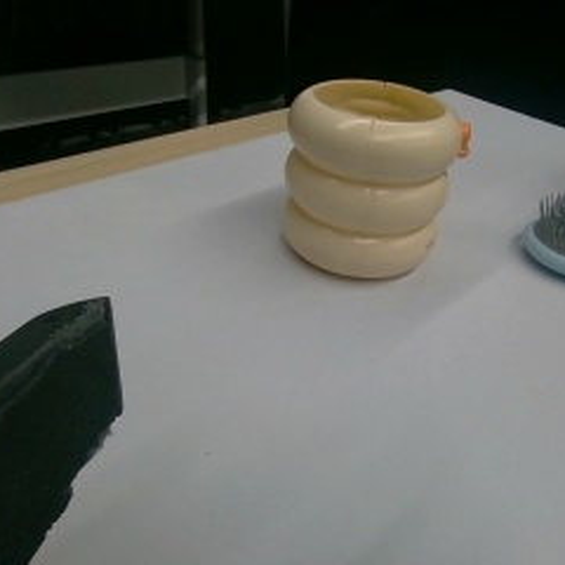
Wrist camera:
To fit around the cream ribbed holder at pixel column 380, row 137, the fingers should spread 3.8 in.
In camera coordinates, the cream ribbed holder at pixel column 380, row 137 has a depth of 10.5 in.
